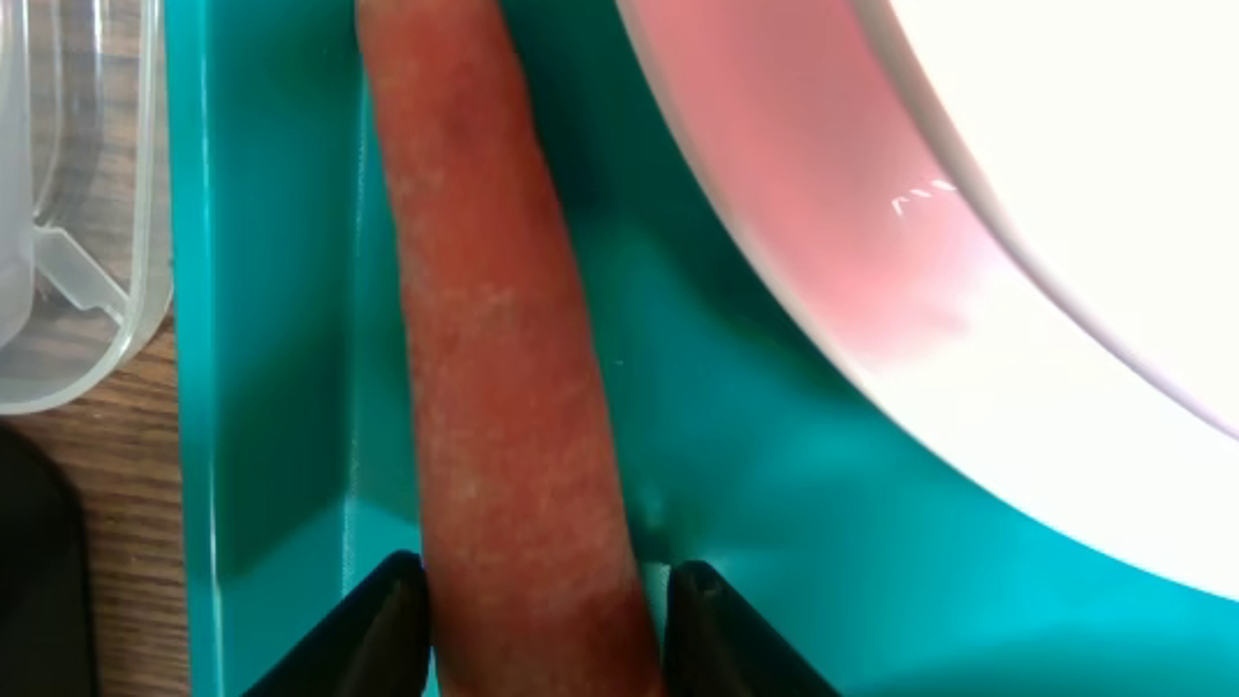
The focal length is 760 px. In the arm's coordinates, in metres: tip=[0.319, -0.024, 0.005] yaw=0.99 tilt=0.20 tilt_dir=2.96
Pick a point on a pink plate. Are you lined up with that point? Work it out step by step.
Pink plate: at (1054, 441)
Spot straight below the gripper: (543, 590)
Error right in the picture ≈ 0.051 m
Error up in the picture ≈ 0.028 m
Picture right, in the arm's axes = (cos(yaw), sin(yaw)) = (cos(0.99), sin(0.99)) = (0.549, 0.836)
Picture up, in the arm's axes = (-sin(yaw), cos(yaw)) = (-0.836, 0.549)
Move = error right * picture right + error up * picture up = 0.051 * (0.549, 0.836) + 0.028 * (-0.836, 0.549) = (0.005, 0.058) m
Target = tip + move = (0.319, -0.024) + (0.005, 0.058) = (0.324, 0.034) m
Distance to move = sqrt(0.005^2 + 0.058^2) = 0.058 m
Lined up (within 0.02 m)? 0.058 >= 0.02, so no
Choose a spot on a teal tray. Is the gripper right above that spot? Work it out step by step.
Teal tray: at (990, 633)
Spot straight below the gripper: (543, 590)
Error right in the picture ≈ 0.060 m
Error up in the picture ≈ -0.010 m
Picture right, in the arm's axes = (cos(yaw), sin(yaw)) = (cos(0.99), sin(0.99)) = (0.549, 0.836)
Picture up, in the arm's axes = (-sin(yaw), cos(yaw)) = (-0.836, 0.549)
Move = error right * picture right + error up * picture up = 0.060 * (0.549, 0.836) + (-0.010) * (-0.836, 0.549) = (0.041, 0.045) m
Target = tip + move = (0.319, -0.024) + (0.041, 0.045) = (0.360, 0.021) m
Distance to move = sqrt(0.041^2 + 0.045^2) = 0.061 m
Lined up (within 0.02 m)? 0.061 >= 0.02, so no
